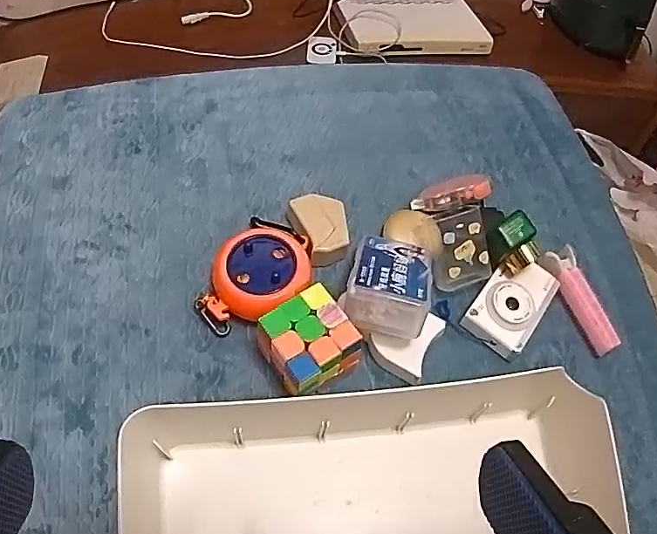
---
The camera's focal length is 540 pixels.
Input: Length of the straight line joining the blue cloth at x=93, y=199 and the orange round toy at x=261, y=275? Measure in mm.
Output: ~189 millimeters
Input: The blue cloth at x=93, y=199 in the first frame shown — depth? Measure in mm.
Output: ~461 millimeters
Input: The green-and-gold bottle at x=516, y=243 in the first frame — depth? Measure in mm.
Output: ~415 millimeters
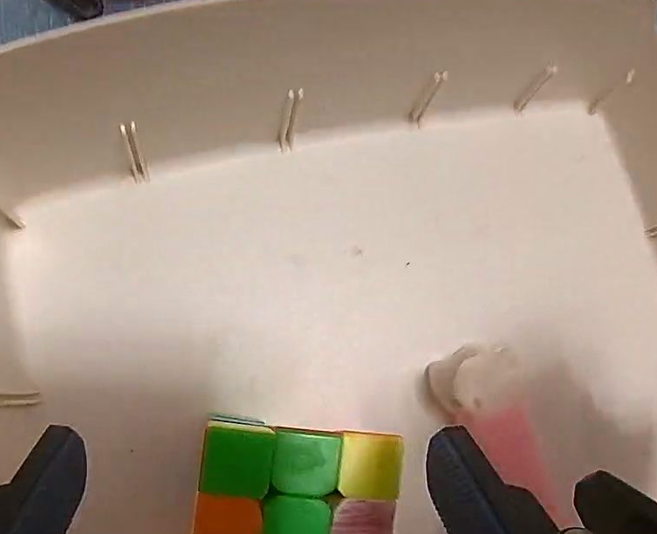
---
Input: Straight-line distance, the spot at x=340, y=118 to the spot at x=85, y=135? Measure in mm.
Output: ~97 millimeters
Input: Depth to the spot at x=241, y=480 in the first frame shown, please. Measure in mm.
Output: ~352 millimeters
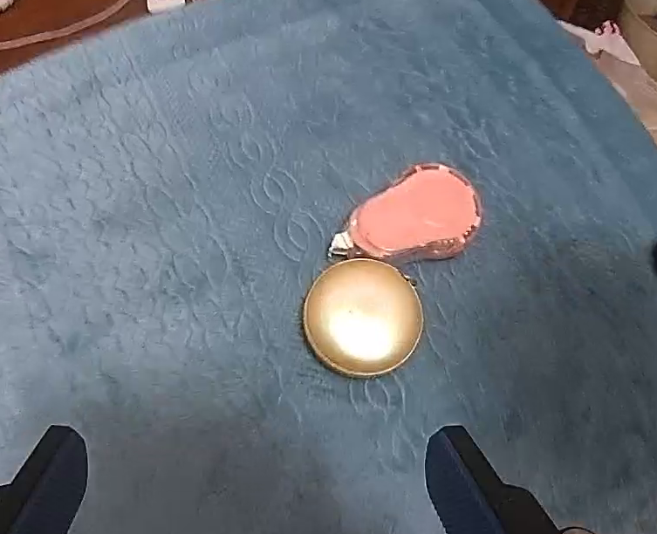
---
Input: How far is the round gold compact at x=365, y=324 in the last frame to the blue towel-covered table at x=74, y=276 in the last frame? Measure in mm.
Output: ~143 millimeters
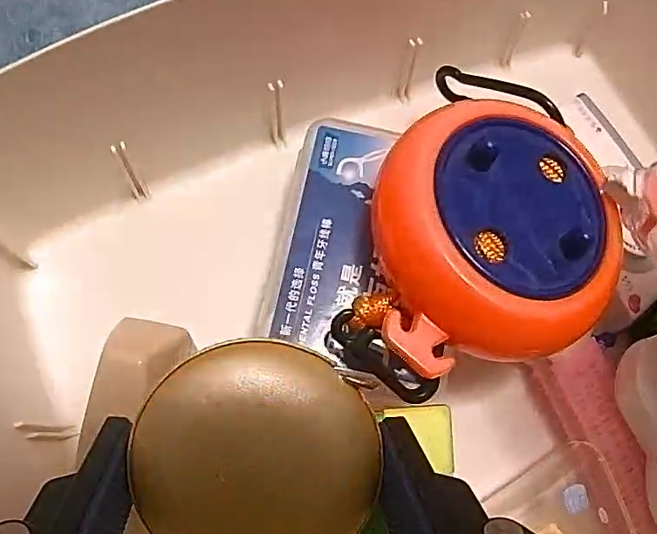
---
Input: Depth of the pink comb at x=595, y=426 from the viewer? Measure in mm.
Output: ~161 millimeters
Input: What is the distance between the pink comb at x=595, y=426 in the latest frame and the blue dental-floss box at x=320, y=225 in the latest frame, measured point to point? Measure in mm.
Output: ~115 millimeters
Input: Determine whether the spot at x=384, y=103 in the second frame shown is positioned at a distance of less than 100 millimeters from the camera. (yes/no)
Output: no
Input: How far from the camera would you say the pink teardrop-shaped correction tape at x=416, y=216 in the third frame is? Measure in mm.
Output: ~254 millimeters
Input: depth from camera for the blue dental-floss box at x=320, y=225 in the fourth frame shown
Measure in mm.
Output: ~164 millimeters
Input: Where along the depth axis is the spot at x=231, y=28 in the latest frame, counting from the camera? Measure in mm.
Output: ~148 millimeters
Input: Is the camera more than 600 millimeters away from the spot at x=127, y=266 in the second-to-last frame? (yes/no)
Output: no
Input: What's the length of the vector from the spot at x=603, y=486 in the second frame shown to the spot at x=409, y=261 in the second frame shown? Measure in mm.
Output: ~116 millimeters
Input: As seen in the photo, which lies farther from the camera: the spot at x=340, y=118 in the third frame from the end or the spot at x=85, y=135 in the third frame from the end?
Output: the spot at x=340, y=118 in the third frame from the end
